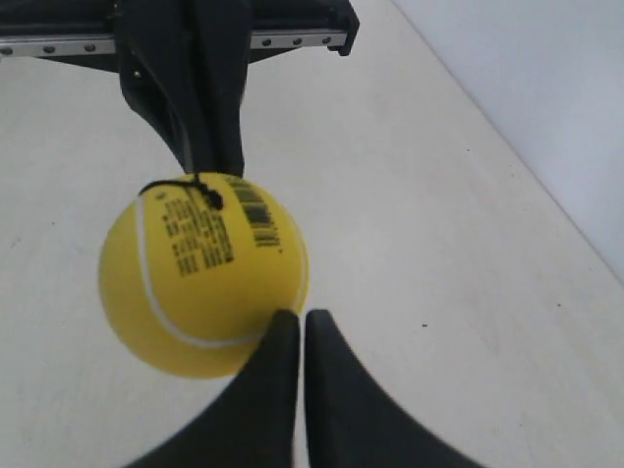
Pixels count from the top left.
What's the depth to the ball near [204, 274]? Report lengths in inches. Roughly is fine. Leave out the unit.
4
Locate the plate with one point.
plate not visible
